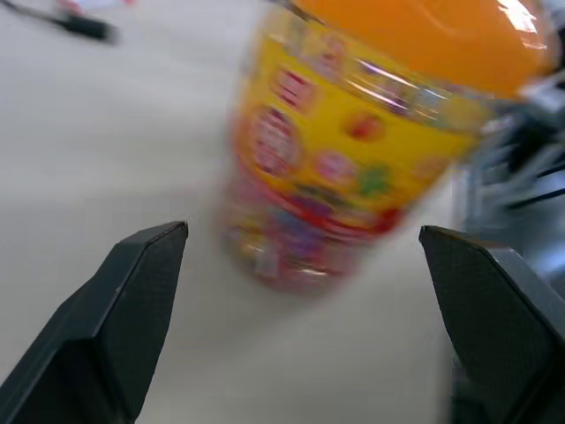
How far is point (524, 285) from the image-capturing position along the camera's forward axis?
0.065 metres

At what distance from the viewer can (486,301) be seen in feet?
0.235

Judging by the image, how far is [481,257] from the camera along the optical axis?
7.5cm

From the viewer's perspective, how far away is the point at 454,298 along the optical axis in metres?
0.085

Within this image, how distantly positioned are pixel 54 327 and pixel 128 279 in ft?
0.045

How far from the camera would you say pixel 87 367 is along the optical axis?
5.8 centimetres

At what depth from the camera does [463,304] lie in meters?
0.080

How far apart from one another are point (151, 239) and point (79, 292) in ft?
0.061

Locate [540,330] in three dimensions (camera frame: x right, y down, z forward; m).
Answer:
(0.044, 0.020, 0.059)

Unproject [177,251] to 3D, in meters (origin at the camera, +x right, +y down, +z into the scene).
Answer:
(-0.028, 0.010, 0.094)

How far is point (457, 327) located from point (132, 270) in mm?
74

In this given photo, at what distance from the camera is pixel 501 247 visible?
7.6cm

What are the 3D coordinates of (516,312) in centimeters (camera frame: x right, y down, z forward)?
(4.3, 1.8, 6.4)

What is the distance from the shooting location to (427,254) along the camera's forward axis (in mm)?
103

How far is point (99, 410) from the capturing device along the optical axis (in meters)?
0.061

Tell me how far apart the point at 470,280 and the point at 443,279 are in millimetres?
13
